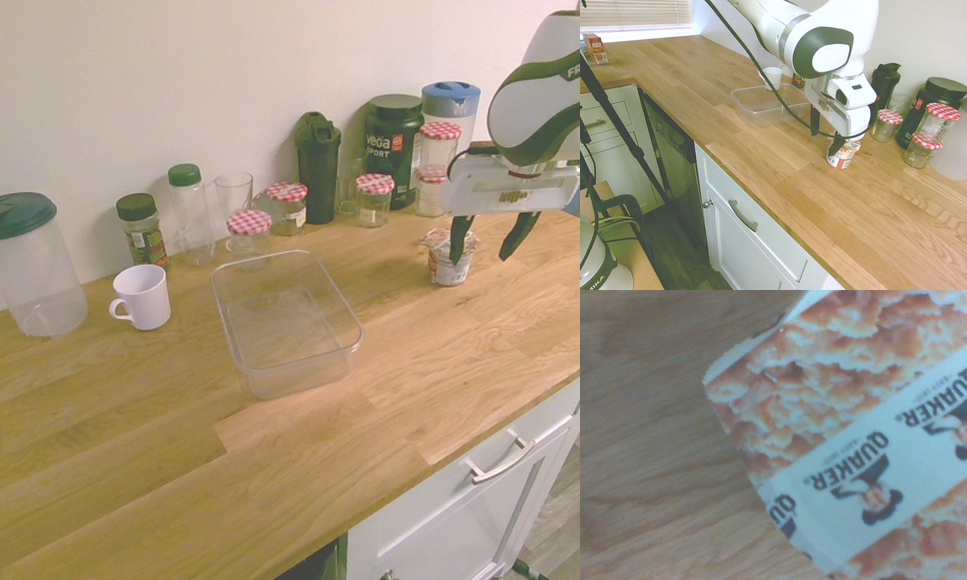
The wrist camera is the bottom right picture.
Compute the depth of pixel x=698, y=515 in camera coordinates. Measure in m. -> 0.266 m.
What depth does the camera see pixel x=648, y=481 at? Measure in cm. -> 27.2 cm.
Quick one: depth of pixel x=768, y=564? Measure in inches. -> 10.1 in.
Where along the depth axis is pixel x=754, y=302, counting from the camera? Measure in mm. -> 272 mm.
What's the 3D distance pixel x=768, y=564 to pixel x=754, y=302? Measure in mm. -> 106 mm.
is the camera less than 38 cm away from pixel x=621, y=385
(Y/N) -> Y.
